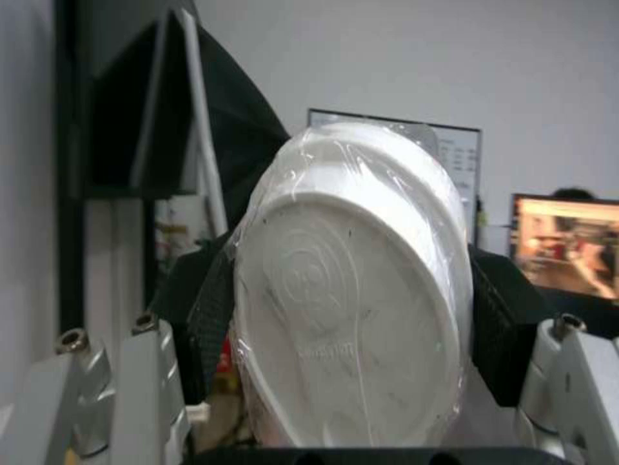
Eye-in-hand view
How far from the camera would you say pixel 581,144 is? Give it in m. A rough figure will do. 2.7 meters
Tell me whether pixel 69,268 is closer to the camera than pixel 460,84. Yes or no? yes
Quick one: pixel 51,298 or pixel 373,29, which is farther out from the camera? pixel 373,29
How far do you reckon pixel 460,84 is from pixel 350,109? Give it in m. A rough figure will do. 0.9 meters
